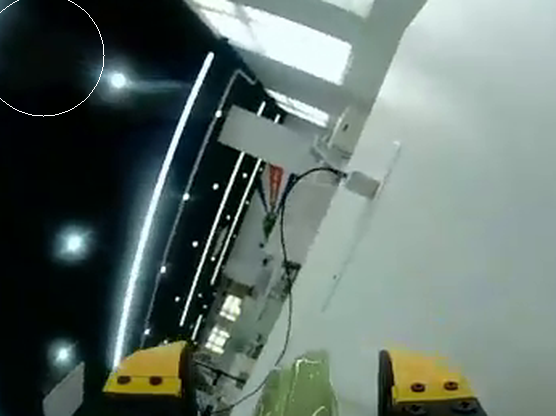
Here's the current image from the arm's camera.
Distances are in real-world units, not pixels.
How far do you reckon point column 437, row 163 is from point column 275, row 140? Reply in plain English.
About 17.2ft, straight-line.

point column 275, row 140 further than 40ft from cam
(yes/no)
No

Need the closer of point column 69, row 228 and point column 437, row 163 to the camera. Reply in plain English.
It's point column 437, row 163.

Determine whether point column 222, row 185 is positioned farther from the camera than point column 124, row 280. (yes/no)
Yes

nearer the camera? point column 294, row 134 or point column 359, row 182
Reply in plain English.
Should be point column 359, row 182.

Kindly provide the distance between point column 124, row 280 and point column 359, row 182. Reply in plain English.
I get 14.6ft.

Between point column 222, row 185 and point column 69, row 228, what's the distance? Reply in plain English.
Roughly 10.0ft.

